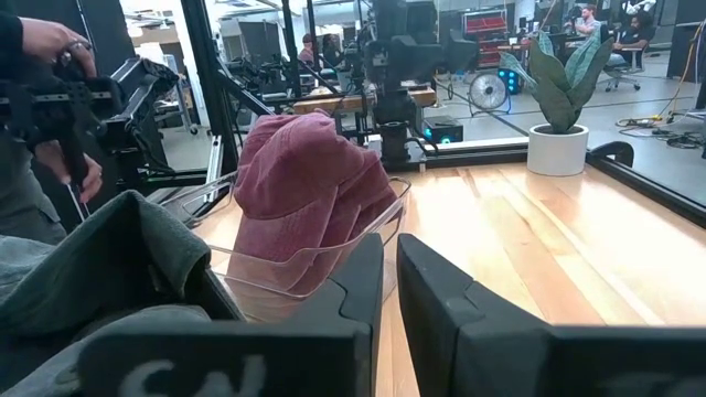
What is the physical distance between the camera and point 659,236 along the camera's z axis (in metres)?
0.434

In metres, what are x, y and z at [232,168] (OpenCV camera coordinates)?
(-0.274, -0.072, 0.812)

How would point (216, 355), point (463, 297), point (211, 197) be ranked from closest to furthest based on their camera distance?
1. point (216, 355)
2. point (463, 297)
3. point (211, 197)

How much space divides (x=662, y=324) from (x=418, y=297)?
13.91 inches

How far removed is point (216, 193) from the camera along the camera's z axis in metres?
0.751

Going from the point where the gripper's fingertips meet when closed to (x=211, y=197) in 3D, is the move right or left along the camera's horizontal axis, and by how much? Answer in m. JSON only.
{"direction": "left", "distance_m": 0.304}

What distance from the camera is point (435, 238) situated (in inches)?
19.54

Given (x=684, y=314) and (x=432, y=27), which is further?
(x=432, y=27)

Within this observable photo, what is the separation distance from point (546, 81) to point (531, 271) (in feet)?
1.115

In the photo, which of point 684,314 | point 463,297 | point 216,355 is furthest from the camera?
point 684,314

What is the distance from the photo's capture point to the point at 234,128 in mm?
784

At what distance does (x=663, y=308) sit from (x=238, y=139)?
0.765 metres

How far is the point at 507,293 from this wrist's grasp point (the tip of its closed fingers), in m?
0.313

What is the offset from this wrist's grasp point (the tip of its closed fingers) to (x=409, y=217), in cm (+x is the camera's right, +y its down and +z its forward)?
(7.9, 1.0, 45.6)

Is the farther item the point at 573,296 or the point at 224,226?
the point at 224,226

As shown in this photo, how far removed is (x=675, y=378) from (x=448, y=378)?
0.120ft

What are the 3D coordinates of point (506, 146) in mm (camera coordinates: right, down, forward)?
(342, -119, 791)

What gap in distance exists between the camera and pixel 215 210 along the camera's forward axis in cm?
70.0

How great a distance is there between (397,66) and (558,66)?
0.870 ft

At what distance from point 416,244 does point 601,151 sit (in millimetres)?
731

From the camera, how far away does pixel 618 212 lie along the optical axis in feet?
1.653

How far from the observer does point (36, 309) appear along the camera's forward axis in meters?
0.264

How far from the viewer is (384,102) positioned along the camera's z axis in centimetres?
69.1

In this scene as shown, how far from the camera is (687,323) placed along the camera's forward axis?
309 millimetres

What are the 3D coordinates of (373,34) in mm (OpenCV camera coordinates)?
(33, -260, 562)

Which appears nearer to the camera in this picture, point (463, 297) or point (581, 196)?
point (463, 297)

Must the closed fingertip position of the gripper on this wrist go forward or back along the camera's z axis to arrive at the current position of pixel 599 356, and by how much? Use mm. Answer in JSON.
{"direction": "back", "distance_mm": 75}
